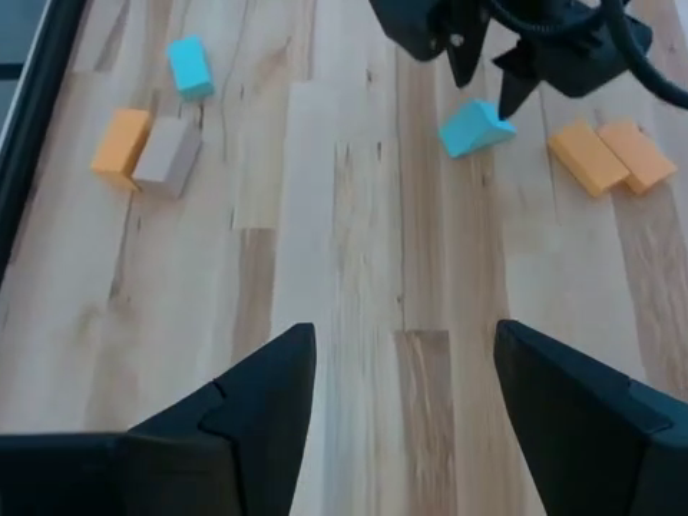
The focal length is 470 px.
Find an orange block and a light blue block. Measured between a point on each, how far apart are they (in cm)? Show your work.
Orange block: at (578, 148), depth ≈ 36.3 cm
Light blue block: at (476, 128), depth ≈ 36.9 cm
Offset across the image ≈ 8.1 cm
Depth offset = 36.9 - 36.3 = 0.6 cm
Distance = √(offset across the image² + depth offset²) = √(8.1² + 0.6²) = 8.1 cm
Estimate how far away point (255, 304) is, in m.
0.355
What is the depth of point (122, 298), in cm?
36.4
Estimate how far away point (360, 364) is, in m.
0.333
